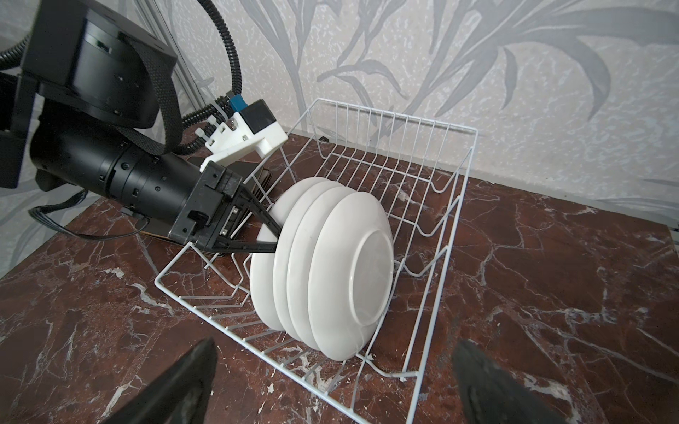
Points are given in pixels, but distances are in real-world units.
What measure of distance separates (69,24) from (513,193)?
0.629 m

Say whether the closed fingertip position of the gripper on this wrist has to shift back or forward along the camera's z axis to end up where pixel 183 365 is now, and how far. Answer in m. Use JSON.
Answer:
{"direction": "back", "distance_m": 0.017}

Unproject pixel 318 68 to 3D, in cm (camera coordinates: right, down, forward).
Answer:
(-2.7, -31.1, 54.4)

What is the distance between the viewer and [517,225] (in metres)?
0.441

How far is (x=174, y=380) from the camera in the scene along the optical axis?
0.234 ft

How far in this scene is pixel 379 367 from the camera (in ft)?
1.099

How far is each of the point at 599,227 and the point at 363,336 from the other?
0.474 meters

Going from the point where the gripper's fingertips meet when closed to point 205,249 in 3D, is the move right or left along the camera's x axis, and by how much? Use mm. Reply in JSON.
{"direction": "left", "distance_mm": 110}

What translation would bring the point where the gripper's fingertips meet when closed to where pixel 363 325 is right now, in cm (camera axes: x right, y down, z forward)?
(3.9, 7.4, 19.0)

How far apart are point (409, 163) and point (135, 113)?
0.504 m

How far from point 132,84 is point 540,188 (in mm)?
671

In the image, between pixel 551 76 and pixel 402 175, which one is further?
pixel 402 175

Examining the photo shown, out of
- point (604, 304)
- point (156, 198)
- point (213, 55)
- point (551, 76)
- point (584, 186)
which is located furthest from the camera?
point (213, 55)

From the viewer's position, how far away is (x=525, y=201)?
1.541ft

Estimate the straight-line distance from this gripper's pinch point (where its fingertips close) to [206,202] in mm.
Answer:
153

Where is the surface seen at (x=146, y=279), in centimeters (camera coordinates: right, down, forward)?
(-34.2, 11.4, 44.4)

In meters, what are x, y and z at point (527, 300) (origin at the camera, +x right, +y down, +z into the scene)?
(0.304, 0.125, 0.367)

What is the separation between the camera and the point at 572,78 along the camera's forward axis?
37.5 cm

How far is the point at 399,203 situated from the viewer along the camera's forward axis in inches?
19.43

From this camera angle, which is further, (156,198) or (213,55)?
(213,55)

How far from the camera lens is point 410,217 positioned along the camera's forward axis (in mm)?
472

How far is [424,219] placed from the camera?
0.466 metres

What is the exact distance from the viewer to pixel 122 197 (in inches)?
7.58

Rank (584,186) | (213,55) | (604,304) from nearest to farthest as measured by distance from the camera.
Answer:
(604,304) < (584,186) < (213,55)

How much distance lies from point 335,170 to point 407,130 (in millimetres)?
189

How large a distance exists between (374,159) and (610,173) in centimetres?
43.6

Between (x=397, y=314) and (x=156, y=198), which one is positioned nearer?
(x=156, y=198)
